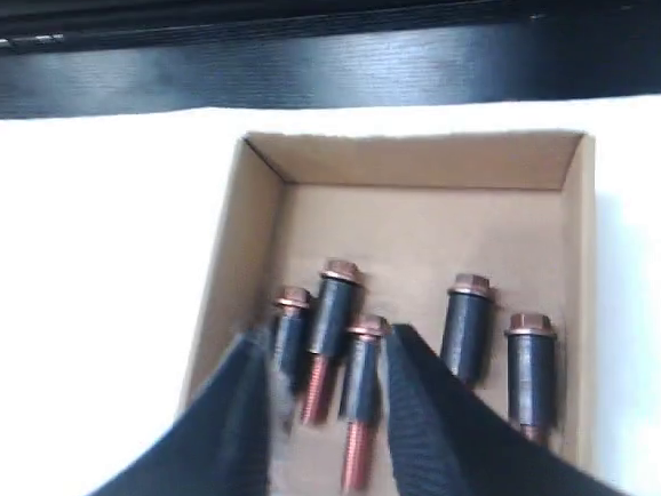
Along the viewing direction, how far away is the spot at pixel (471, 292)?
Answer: That's 208 millimetres.
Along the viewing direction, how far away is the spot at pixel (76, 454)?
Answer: That's 239 millimetres.
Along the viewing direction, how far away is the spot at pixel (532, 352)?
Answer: That's 198 millimetres.
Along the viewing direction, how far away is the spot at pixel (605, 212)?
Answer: That's 214 millimetres.
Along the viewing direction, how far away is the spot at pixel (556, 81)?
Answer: That's 234 millimetres.
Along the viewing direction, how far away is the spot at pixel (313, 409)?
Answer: That's 215 millimetres.
